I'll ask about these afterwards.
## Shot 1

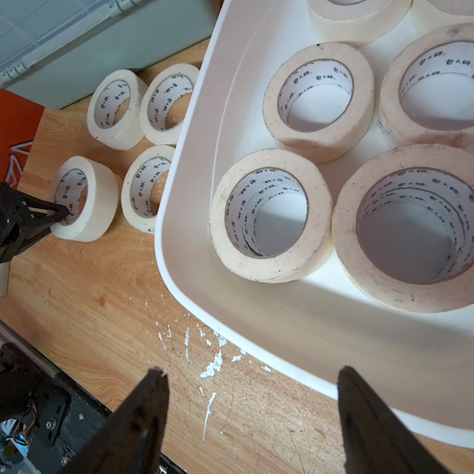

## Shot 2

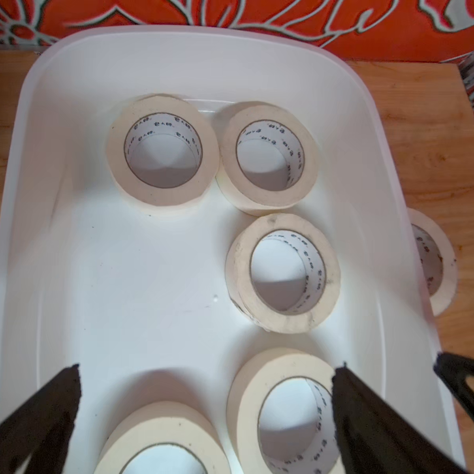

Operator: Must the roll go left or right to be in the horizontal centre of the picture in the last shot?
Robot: Right.
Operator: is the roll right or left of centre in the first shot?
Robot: Right.
